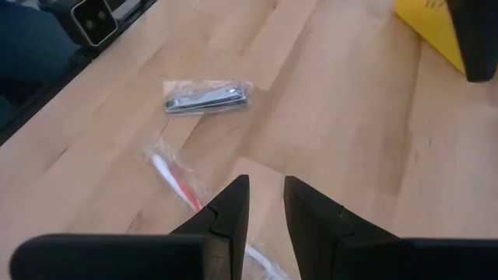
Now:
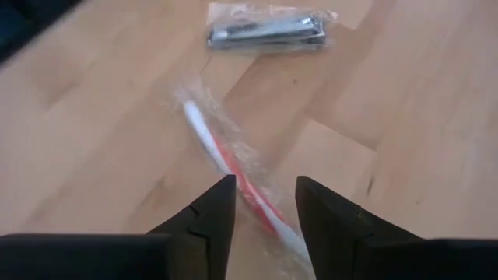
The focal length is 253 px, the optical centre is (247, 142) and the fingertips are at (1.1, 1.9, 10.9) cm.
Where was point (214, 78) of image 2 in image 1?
[172, 135]
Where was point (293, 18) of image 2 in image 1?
[224, 88]
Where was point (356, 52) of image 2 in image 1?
[269, 107]
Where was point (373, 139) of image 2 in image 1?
[283, 166]
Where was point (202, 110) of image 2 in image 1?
[165, 159]
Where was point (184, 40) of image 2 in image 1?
[148, 109]
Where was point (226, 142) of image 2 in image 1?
[184, 180]
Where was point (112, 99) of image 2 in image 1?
[97, 158]
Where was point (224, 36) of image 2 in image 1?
[176, 104]
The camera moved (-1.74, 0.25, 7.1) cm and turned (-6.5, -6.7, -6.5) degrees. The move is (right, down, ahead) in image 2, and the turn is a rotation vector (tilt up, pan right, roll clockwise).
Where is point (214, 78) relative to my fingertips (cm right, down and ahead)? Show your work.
In image 1: (172, 135)
Lens distortion: small
With the camera's turn undone = (172, 135) rotated by (6.5, 6.7, 6.5) degrees = (205, 100)
Parallax in y = 100 - 78 = 22 px
Pixels from centre = 100 - 142 = -42 px
Depth = (focal length · move down - pixels from centre · move ahead) / parallax = (253 · 0.25 - (-42) · 7.1) / 22 = (63.25 - (-298.2)) / 22 = 361.45 / 22 = 16.4 cm
Right of the camera = (x - centre x) · depth / focal length = (214 - 247) · 16.4 / 253 = -2.1 cm
Down from the camera = (y - centre y) · depth / focal length = (78 - 142) · 16.4 / 253 = -4.1 cm
From the fingertips = (right, down, depth) - fingertips = (-2.1, -4.1, 16.4) - (1.1, 1.9, 10.9) = (-3.2, -6.0, 5.5) cm
Would the fingertips close on that exact spot? no
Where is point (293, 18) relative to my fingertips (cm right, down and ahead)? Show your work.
In image 1: (224, 88)
Lens distortion: small
With the camera's turn undone = (224, 88) rotated by (6.5, 6.7, 6.5) degrees = (261, 57)
Parallax in y = 57 - 18 = 39 px
Pixels from centre = 57 - 142 = -85 px
Depth = (focal length · move down - pixels from centre · move ahead) / parallax = (253 · 0.25 - (-85) · 7.1) / 39 = (63.25 - (-603.5)) / 39 = 666.75 / 39 = 17.1 cm
Right of the camera = (x - centre x) · depth / focal length = (293 - 247) · 17.1 / 253 = 3.1 cm
Down from the camera = (y - centre y) · depth / focal length = (18 - 142) · 17.1 / 253 = -8.4 cm
From the fingertips = (right, down, depth) - fingertips = (3.1, -8.4, 17.1) - (1.1, 1.9, 10.9) = (2.0, -10.3, 6.2) cm
Would the fingertips close on that exact spot? no
